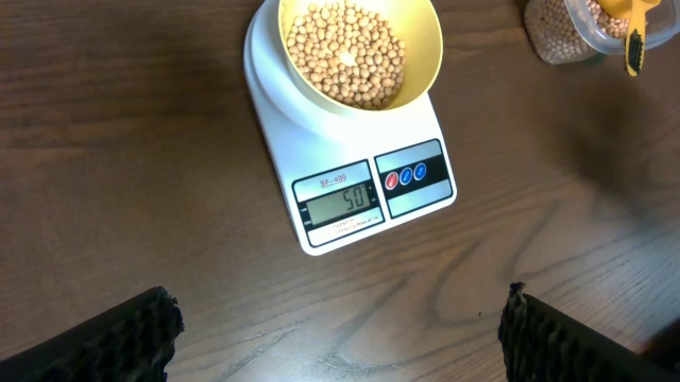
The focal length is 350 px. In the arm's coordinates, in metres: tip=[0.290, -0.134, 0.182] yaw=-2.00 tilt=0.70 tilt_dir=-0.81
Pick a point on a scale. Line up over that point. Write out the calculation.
Scale: pixel (361, 143)
Spot straight below the gripper: (270, 275)
Error right in the picture: about 0.066 m
Error up in the picture: about 0.107 m
Picture right, in the arm's axes = (cos(yaw), sin(yaw)) = (cos(-2.00), sin(-2.00)) = (-0.416, -0.909)
Picture up, in the arm's axes = (-sin(yaw), cos(yaw)) = (0.909, -0.416)
Move = error right * picture right + error up * picture up = 0.066 * (-0.416, -0.909) + 0.107 * (0.909, -0.416) = (0.070, -0.105) m
Target = tip + move = (0.290, -0.134) + (0.070, -0.105) = (0.360, -0.239) m
Distance to move = sqrt(0.070^2 + (-0.105)^2) = 0.126 m
Lined up to begin with (within 0.02 m)? 0.126 >= 0.02, so no
